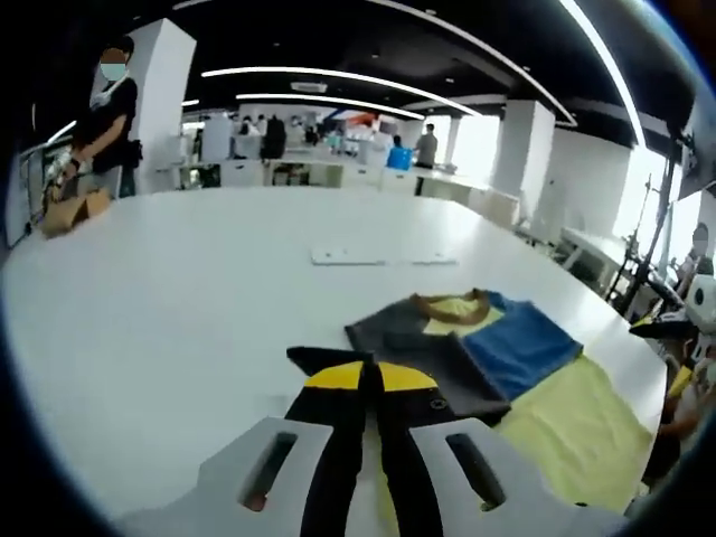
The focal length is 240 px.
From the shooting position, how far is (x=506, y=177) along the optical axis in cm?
365.5

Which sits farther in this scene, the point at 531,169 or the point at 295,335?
the point at 531,169

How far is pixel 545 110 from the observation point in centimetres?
272.0

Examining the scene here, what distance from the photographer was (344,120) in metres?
5.227

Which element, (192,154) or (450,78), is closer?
(192,154)

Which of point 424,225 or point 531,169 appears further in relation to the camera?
point 531,169

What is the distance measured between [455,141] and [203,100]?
6.670 metres

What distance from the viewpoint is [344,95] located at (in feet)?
16.915

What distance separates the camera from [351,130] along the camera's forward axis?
5.257 meters

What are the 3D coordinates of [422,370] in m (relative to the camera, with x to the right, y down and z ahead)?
(0.054, 0.108, 0.219)

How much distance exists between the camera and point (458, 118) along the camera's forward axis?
5.062 metres

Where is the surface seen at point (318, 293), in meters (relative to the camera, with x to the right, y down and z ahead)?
(-0.068, 0.041, 0.319)

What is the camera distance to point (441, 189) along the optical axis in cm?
307.9

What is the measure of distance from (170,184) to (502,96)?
220.17 inches

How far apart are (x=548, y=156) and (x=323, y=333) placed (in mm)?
5064

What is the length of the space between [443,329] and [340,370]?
0.677ft

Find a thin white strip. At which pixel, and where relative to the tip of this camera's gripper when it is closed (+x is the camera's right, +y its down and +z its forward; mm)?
[380,257], offset (26, -61, 314)

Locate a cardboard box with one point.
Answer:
(67,212)

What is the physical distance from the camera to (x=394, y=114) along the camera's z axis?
18.642 ft
